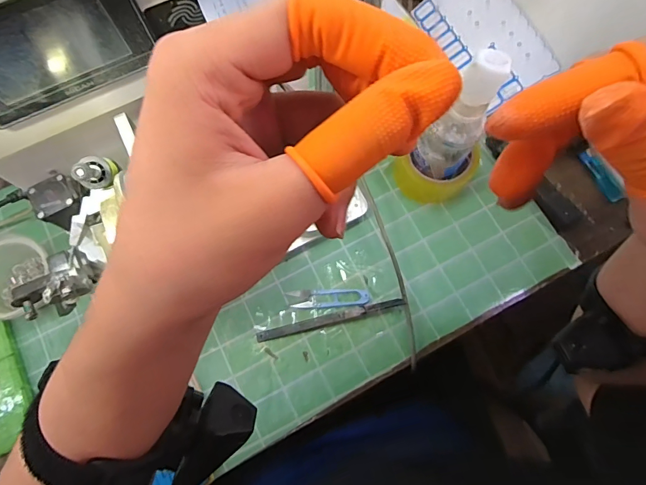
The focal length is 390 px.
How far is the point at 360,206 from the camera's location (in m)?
0.505

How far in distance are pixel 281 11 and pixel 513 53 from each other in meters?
0.539

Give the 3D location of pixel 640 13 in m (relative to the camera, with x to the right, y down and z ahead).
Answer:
(0.335, -0.242, 0.422)

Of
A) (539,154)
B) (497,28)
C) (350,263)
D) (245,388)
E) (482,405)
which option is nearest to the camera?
(539,154)

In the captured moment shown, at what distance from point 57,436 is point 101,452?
0.067ft

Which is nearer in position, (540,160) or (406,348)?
(540,160)

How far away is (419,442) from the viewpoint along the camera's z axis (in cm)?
58.0

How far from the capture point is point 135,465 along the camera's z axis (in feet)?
0.621

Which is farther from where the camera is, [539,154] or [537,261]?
[537,261]

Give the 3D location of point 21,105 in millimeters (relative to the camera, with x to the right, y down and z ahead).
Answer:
(-224, -102, 283)

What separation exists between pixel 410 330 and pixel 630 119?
1.224ft

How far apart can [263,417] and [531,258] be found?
0.384 metres

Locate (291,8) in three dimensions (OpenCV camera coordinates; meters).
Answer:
(-0.009, -0.068, 0.113)

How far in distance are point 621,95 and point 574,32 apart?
496mm

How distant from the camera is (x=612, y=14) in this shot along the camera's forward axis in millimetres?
449

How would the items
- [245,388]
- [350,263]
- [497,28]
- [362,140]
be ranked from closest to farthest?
1. [362,140]
2. [245,388]
3. [350,263]
4. [497,28]

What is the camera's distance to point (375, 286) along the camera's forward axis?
493 mm

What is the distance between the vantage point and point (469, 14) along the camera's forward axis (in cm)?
55.4

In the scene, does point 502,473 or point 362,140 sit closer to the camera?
point 362,140

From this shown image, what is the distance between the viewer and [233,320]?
47.4 centimetres

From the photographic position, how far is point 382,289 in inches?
19.39

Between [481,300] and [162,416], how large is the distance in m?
0.402

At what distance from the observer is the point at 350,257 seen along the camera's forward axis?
499mm
